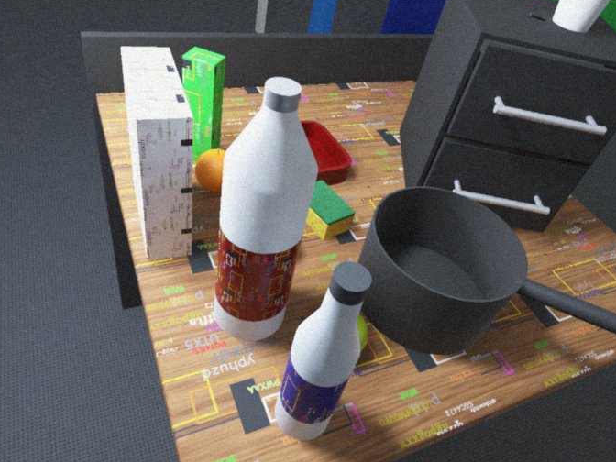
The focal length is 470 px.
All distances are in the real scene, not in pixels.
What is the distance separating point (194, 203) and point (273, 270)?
287mm

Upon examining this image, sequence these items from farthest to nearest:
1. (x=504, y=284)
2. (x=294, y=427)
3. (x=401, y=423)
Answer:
(x=504, y=284) → (x=401, y=423) → (x=294, y=427)

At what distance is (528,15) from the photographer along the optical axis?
2.294 ft

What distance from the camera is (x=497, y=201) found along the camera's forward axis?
72.9 centimetres

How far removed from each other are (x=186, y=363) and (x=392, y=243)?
13.92 inches

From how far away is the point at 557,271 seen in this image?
2.489ft

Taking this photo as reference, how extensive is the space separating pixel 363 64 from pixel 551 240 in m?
0.57

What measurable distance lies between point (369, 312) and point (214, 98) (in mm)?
388

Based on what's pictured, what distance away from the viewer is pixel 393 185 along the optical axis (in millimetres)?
847

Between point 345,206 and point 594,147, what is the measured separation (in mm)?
375

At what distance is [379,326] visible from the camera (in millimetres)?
610

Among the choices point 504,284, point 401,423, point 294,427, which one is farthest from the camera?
point 504,284

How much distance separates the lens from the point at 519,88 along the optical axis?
63.8 centimetres

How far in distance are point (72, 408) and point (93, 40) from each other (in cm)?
83.9

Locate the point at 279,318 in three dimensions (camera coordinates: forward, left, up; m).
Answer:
(0.570, 0.035, -0.105)

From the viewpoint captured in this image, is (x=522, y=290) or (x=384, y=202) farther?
(x=384, y=202)

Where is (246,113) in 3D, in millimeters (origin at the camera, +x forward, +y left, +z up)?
(933, 122, 233)

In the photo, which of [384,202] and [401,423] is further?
[384,202]

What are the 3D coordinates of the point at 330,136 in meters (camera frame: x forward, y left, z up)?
(0.863, -0.041, 0.173)

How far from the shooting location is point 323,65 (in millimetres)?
1048

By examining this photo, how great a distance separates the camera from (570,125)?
2.069ft

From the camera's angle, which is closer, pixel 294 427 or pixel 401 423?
pixel 294 427

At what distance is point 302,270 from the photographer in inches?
26.18
